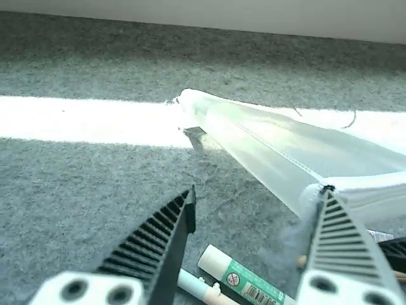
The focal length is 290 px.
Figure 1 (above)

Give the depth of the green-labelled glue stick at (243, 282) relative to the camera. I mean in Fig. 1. approx. 0.215 meters
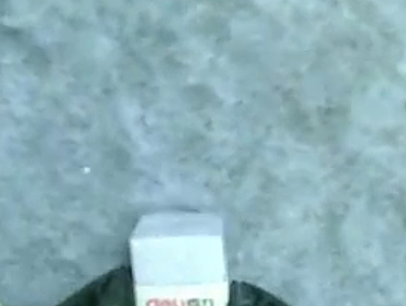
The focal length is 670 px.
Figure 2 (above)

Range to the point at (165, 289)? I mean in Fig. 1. approx. 0.089 meters
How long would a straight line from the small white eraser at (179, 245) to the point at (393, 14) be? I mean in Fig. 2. approx. 0.055 meters
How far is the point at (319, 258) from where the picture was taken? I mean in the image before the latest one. approx. 0.082 meters
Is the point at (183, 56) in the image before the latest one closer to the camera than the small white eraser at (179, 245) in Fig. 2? no
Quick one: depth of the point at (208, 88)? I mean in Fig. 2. approx. 0.119 meters
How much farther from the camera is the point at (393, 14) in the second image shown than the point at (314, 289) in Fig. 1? 0.047 meters
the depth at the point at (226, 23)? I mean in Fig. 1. approx. 0.466 meters
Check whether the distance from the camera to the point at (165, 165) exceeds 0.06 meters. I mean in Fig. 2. yes
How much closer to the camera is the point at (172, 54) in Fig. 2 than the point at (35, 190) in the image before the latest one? 0.141 meters
